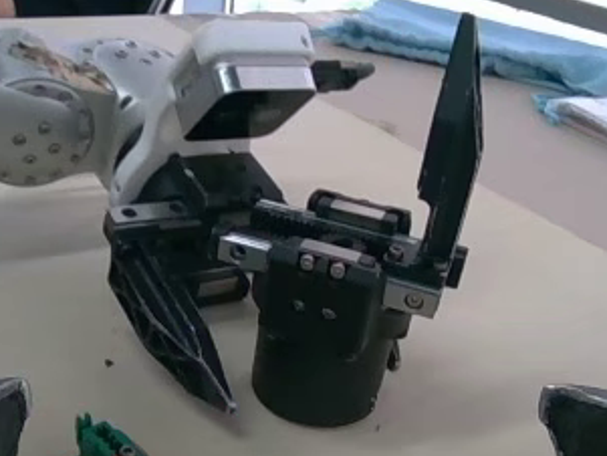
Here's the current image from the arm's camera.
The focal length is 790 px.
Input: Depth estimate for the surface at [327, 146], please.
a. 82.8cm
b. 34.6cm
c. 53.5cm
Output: c.
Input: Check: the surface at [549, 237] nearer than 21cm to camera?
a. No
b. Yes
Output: a.
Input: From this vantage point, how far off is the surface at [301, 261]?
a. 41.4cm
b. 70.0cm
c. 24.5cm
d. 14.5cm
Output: c.
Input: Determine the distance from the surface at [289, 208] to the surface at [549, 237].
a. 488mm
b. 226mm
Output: b.
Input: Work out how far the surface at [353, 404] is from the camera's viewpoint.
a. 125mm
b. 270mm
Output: b.
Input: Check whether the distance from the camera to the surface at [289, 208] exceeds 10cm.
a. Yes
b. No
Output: a.
